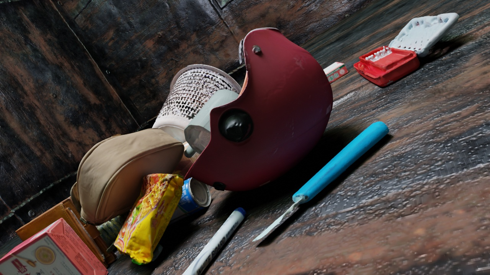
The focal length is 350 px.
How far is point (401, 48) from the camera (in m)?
0.62
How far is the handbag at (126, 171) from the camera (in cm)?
60.2
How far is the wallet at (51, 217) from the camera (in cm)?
57.2
